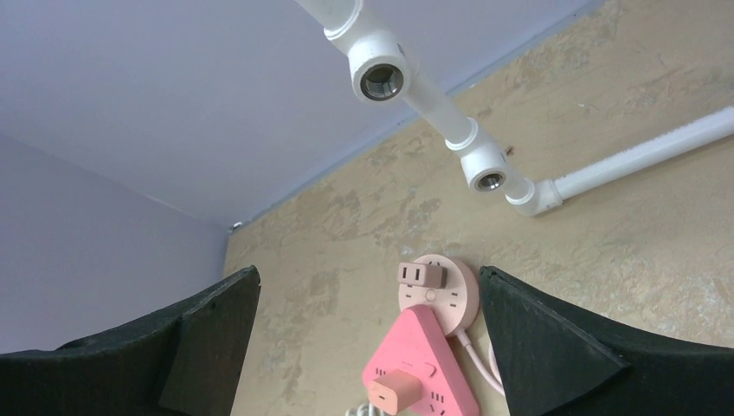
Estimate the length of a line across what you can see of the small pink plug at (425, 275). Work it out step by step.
True size ≈ 5.5 cm
Edges: (398, 273), (444, 277)
Apparent size = √((444 - 398)² + (277 - 273)²) = 46 px
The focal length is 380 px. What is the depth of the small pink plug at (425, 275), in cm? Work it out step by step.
Depth = focal length × true size / apparent size = 380 × 5.5 / 46 = 45.4 cm
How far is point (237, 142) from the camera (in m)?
0.740
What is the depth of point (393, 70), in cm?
23.9
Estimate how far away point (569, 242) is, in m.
0.411
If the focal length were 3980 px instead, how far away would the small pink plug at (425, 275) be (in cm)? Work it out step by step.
Depth = focal length × true size / apparent size = 3980 × 5.5 / 46 = 475.9 cm
